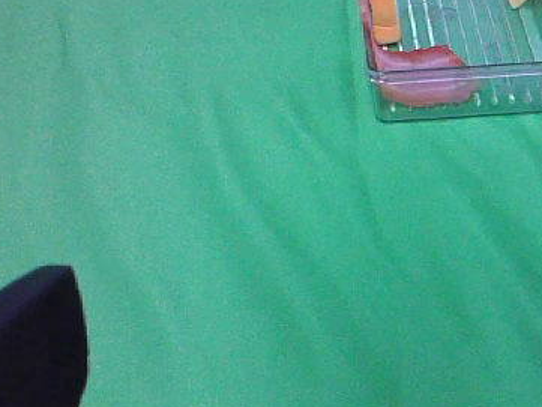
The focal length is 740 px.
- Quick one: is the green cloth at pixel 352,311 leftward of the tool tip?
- yes
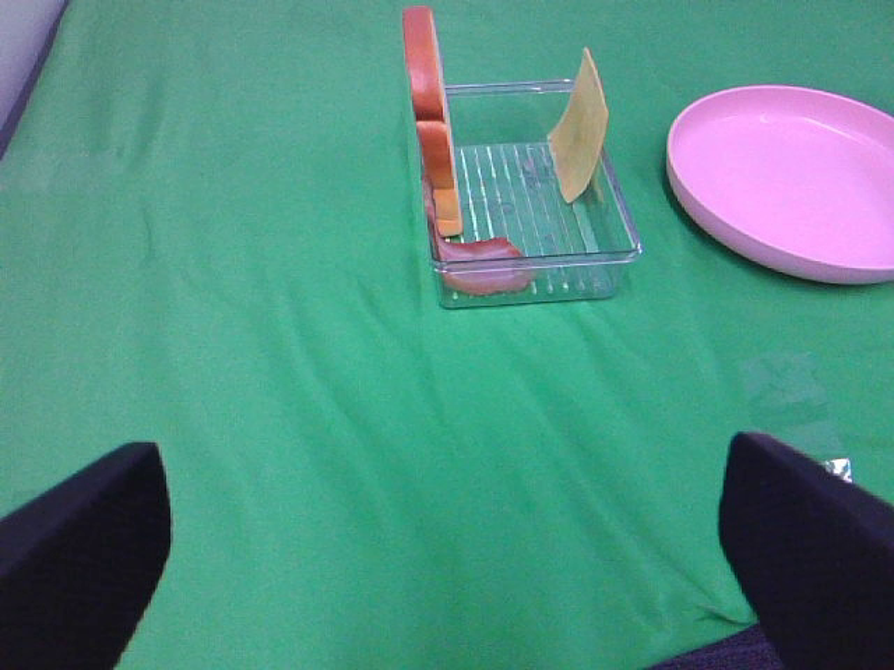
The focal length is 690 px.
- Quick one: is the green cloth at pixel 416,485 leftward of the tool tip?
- yes
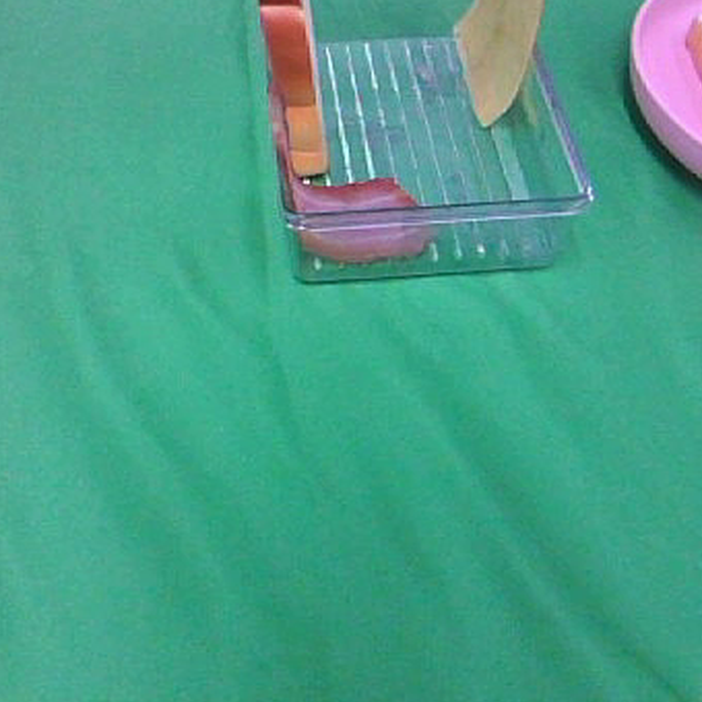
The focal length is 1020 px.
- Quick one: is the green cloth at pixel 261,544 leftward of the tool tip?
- yes
